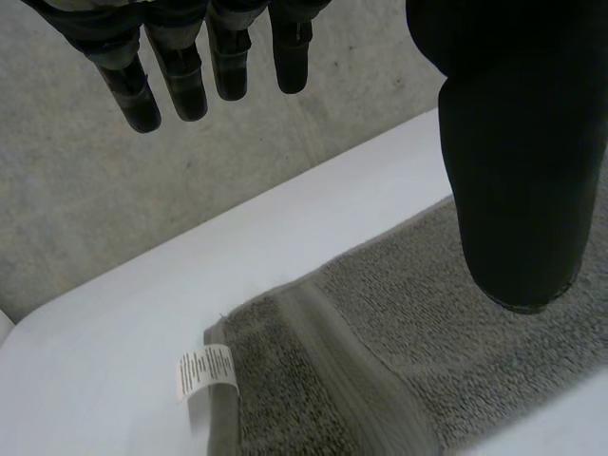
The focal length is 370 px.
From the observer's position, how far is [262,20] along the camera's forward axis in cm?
60.4

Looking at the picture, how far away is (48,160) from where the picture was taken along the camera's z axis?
1.801 feet

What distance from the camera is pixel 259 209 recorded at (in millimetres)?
607

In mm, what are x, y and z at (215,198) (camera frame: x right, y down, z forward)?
(-157, -58, 654)

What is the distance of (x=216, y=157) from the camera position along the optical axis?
635mm

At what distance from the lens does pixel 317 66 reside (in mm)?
652

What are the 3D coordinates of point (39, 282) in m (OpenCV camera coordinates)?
(-0.424, 0.082, 0.590)

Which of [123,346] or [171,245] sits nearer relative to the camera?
[123,346]

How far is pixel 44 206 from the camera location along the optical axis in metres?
0.564

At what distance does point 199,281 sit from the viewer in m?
0.471

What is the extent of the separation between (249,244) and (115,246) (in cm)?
26.2

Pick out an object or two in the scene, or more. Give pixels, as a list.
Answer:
- small white label (204, 370)

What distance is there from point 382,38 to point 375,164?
0.254 metres

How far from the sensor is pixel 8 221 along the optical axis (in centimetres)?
55.2

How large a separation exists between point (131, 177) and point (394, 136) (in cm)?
46.6

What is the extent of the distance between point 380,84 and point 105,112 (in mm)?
477

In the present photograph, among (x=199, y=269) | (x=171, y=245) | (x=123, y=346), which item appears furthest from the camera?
(x=171, y=245)
